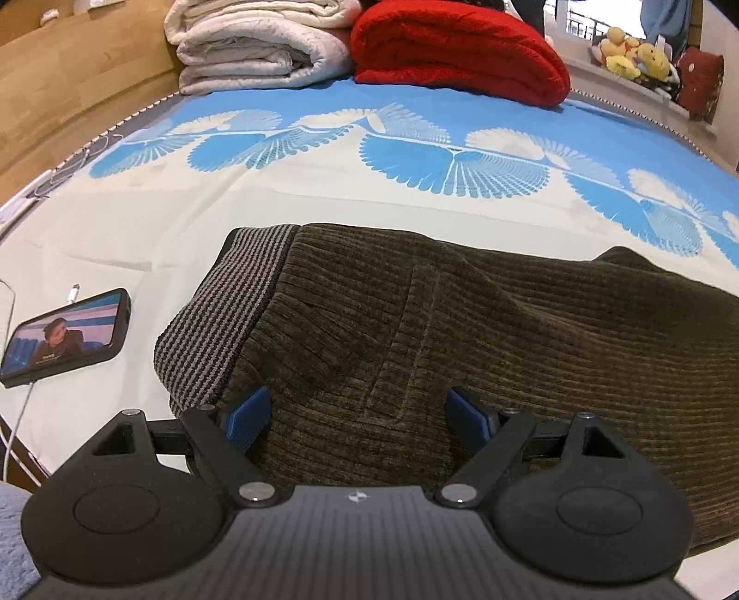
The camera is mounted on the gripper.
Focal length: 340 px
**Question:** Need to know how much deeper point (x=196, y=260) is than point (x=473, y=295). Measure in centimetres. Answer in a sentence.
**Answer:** The depth offset of point (x=196, y=260) relative to point (x=473, y=295) is 7.5 centimeters.

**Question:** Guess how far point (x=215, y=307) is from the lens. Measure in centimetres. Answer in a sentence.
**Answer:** The image puts point (x=215, y=307) at a depth of 16.6 centimeters.

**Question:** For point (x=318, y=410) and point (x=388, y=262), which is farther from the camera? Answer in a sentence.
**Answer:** Of point (x=318, y=410) and point (x=388, y=262), the camera is farther from point (x=388, y=262).

